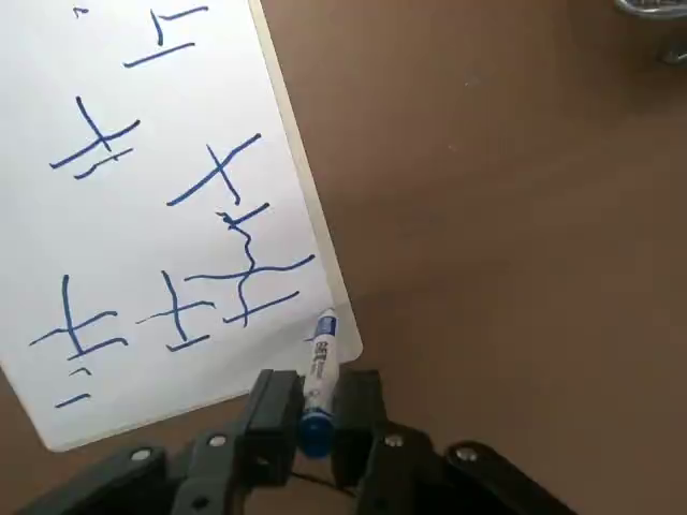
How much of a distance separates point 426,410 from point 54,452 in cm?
26.1

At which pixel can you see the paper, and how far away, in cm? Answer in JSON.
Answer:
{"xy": [119, 235], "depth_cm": 25.1}

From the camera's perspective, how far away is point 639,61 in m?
0.265

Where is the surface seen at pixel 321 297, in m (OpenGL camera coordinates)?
(-0.017, -0.024, -0.277)

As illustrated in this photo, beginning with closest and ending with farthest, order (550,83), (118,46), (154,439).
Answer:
1. (118,46)
2. (550,83)
3. (154,439)

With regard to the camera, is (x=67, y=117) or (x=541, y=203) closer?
(x=67, y=117)

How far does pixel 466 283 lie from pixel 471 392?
0.279 feet

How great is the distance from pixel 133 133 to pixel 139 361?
0.144 meters

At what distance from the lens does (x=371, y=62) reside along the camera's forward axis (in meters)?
0.247

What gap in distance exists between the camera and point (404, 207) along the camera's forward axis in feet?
0.886

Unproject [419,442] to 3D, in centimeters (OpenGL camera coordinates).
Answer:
(1.8, -4.5, -10.3)

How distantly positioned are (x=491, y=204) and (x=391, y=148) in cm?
7.7

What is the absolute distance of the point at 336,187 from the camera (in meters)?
0.262

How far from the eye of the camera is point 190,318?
10.59 inches

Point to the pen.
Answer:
(321, 376)

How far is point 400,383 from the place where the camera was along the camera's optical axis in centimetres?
30.0

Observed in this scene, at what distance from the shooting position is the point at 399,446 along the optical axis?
0.100 m

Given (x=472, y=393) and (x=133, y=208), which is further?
(x=472, y=393)

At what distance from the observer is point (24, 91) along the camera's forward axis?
22.7cm
